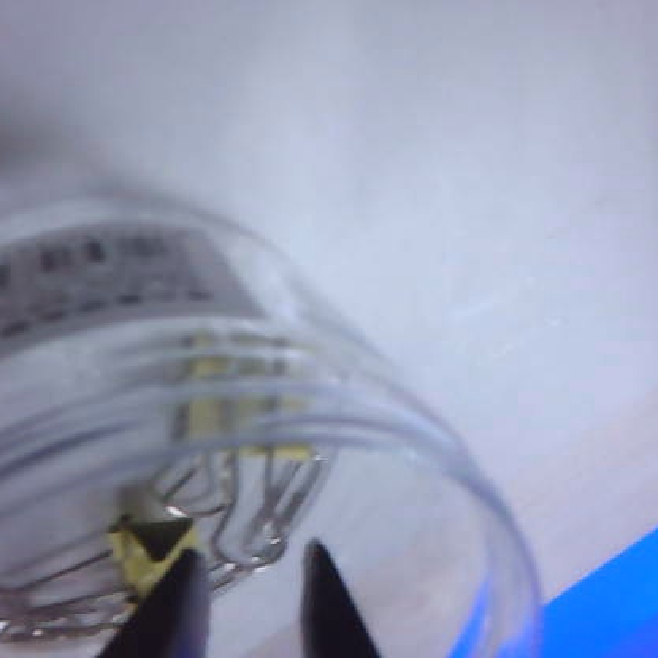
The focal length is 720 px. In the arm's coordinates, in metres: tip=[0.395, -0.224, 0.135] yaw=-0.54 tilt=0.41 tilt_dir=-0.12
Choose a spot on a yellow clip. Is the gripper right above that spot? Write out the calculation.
Yellow clip: pixel (148, 550)
Where the gripper would land: (197, 417)
Gap right in the image ≈ -0.011 m
Gap up in the image ≈ -0.025 m
Image right, in the arm's axes = (cos(yaw), sin(yaw)) = (cos(-0.54), sin(-0.54)) = (0.858, -0.514)
Image up, in the arm's axes = (-sin(yaw), cos(yaw)) = (0.514, 0.858)
Move = gap right × image right + gap up × image up = -0.011 × (0.858, -0.514) + (-0.025) × (0.514, 0.858) = (-0.022, -0.016) m
Goal = tip + move = (0.395, -0.224) + (-0.022, -0.016) = (0.373, -0.240) m
Distance to move = √((-0.022)² + (-0.016)²) = 0.027 m
Lined up (within 0.02 m)? 0.027 ≥ 0.02, so no
